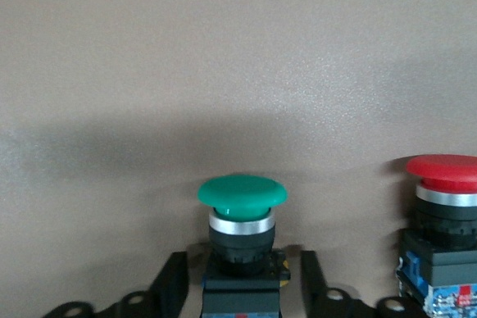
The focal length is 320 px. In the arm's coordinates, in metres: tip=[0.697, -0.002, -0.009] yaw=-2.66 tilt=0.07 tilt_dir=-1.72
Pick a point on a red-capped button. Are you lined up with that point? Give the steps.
Red-capped button: pixel (456, 222)
Where the gripper would land: (243, 265)
Gap right in the image ~ 0.092 m
Gap up in the image ~ 0.030 m
Image right, in the arm's axes = (cos(yaw), sin(yaw)) = (cos(-2.66), sin(-2.66)) = (-0.886, -0.463)
Image up, in the arm's axes = (-sin(yaw), cos(yaw)) = (0.463, -0.886)
Move = gap right * image right + gap up * image up = 0.092 * (-0.886, -0.463) + 0.030 * (0.463, -0.886) = (-0.068, -0.069) m
Goal = tip + move = (0.697, -0.002) + (-0.068, -0.069) = (0.629, -0.071) m
Distance to move = sqrt((-0.068)**2 + (-0.069)**2) = 0.097 m
Lined up (within 0.02 m)? 0.097 >= 0.02, so no
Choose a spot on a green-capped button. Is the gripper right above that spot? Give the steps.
Green-capped button: pixel (242, 197)
Where the gripper would land: (243, 265)
Gap right in the image ~ 0.002 m
Gap up in the image ~ 0.043 m
Image right, in the arm's axes = (cos(yaw), sin(yaw)) = (cos(-2.66), sin(-2.66)) = (-0.886, -0.463)
Image up, in the arm's axes = (-sin(yaw), cos(yaw)) = (0.463, -0.886)
Move = gap right * image right + gap up * image up = 0.002 * (-0.886, -0.463) + 0.043 * (0.463, -0.886) = (0.018, -0.039) m
Goal = tip + move = (0.697, -0.002) + (0.018, -0.039) = (0.715, -0.041) m
Distance to move = sqrt(0.018**2 + (-0.039)**2) = 0.043 m
Lined up (within 0.02 m)? 0.043 >= 0.02, so no
